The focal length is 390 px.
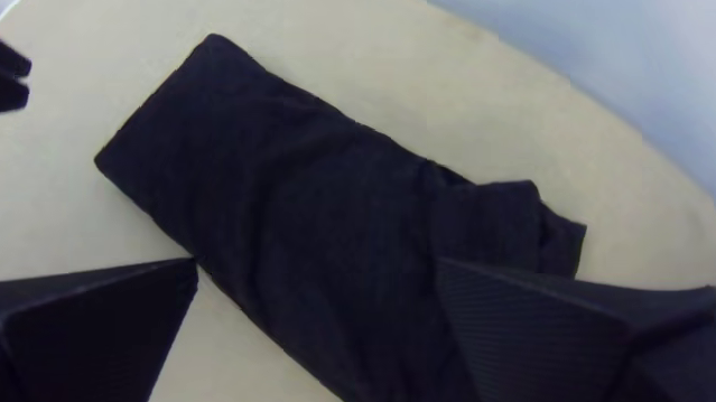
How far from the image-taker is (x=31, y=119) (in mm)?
288

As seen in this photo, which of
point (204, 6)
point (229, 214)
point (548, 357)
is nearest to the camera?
point (548, 357)

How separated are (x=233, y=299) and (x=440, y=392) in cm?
14.3

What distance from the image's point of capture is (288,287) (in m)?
0.228

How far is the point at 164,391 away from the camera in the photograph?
22.0 centimetres

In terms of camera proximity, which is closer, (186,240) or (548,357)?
(548,357)

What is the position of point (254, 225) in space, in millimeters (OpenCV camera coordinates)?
(-64, 16, 236)

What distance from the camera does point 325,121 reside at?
9.88 inches

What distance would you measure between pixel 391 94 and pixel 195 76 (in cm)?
15.8

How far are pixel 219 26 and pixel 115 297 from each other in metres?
0.335

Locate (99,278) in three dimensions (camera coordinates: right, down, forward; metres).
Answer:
(-0.049, 0.016, 0.061)

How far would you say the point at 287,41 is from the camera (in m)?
0.321

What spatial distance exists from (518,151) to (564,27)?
150mm

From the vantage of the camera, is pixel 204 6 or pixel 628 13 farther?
pixel 204 6

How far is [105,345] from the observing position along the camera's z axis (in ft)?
0.192

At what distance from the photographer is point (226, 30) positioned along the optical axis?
0.325 meters

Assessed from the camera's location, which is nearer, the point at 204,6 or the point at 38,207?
the point at 38,207

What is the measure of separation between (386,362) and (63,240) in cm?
26.9

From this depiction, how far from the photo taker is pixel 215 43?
274 millimetres

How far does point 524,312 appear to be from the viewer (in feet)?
0.230

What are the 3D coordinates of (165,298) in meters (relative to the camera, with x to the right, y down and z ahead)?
(-0.046, 0.024, 0.082)

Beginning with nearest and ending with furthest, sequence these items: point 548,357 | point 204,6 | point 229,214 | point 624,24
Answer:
point 548,357 → point 229,214 → point 624,24 → point 204,6

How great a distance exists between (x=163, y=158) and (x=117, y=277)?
216 millimetres
